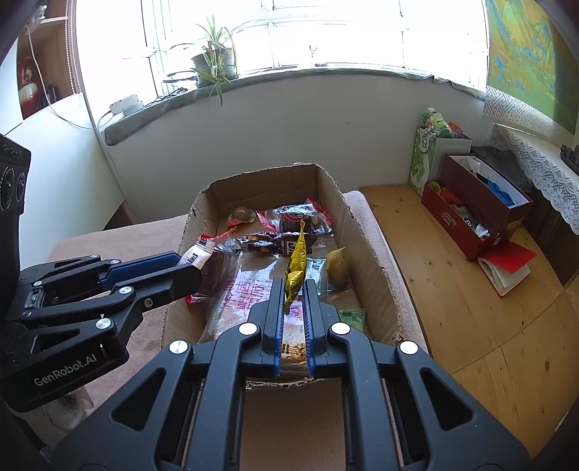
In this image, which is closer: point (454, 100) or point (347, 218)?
point (347, 218)

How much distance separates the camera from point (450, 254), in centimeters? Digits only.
51.8

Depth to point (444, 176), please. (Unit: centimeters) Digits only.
61.0

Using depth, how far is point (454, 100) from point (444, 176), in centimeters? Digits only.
31.5

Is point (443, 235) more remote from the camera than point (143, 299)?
yes

